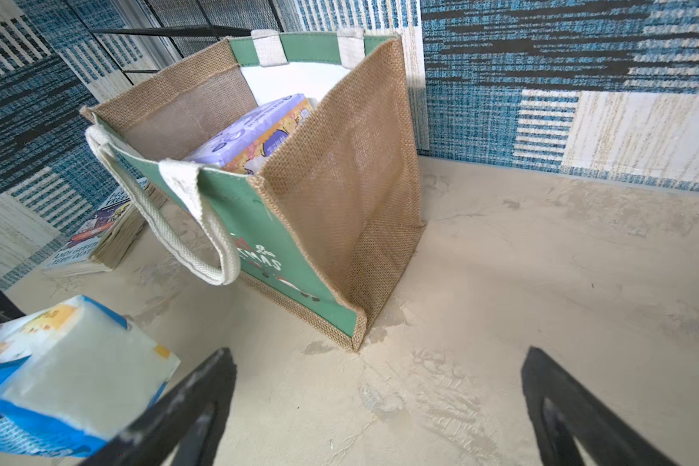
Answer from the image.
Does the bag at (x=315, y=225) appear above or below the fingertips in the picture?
above

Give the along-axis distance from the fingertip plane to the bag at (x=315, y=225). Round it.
13 cm

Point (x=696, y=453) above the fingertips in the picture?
no

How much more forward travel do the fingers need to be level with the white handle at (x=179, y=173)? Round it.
10 cm

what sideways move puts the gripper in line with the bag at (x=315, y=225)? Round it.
5 cm left

